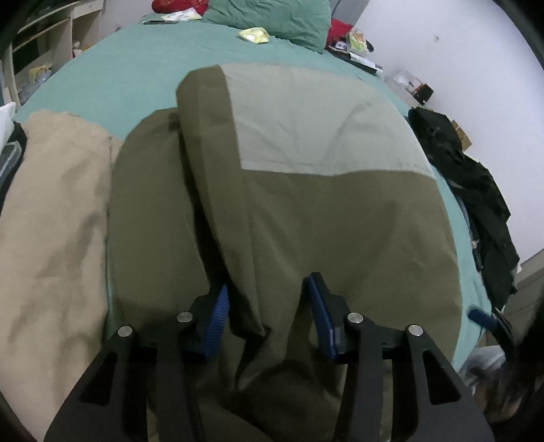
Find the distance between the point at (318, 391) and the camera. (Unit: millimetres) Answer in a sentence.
The estimated depth of the point at (318, 391) from the camera is 86 mm.
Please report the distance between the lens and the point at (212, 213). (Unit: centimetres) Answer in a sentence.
The distance from the camera to the point at (212, 213) is 10.1 cm.
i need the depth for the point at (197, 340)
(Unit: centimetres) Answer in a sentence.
The camera is separated from the point at (197, 340) by 6.4 cm.
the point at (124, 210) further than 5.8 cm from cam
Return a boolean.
true
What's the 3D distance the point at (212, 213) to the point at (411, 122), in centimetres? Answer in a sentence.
From the point at (212, 213) to the point at (411, 122) it is 83.5 cm.
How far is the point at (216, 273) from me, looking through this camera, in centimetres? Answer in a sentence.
In this image, the depth of the point at (216, 273) is roughly 10.5 cm.
